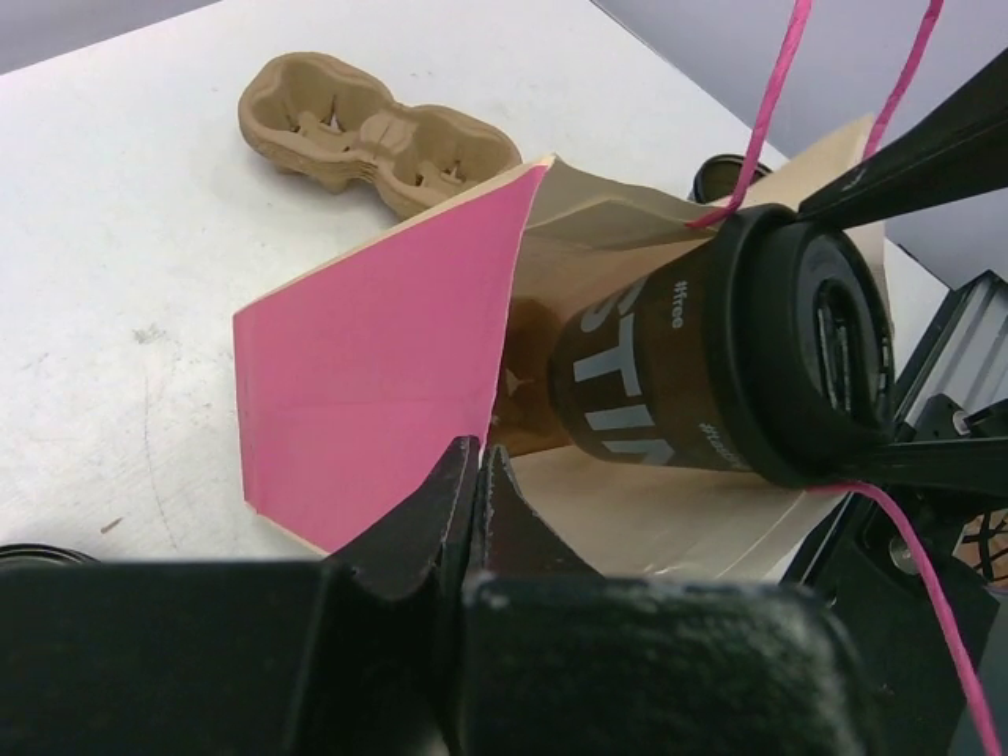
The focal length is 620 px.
Q1. Suppose the takeout coffee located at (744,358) gets packed so it sits right over the brown pulp cup carrier. In the photo, does the takeout coffee move left or right?
A1. left

Q2. A horizontal scan of the image sees the takeout coffee before the brown pulp cup carrier. At which edge, right or left, does the scan finish?
A2. left

Q3. If the brown pulp cup carrier and the takeout coffee were lined up directly in front of the lens without changing how far each is from it, which would be at least partly hidden, the brown pulp cup carrier or the takeout coffee?
A3. the brown pulp cup carrier

Q4. In 'the takeout coffee is ___ the camera than the brown pulp cup carrier', which phrase, farther from or closer to, would make the sentence wrong?
A4. farther from

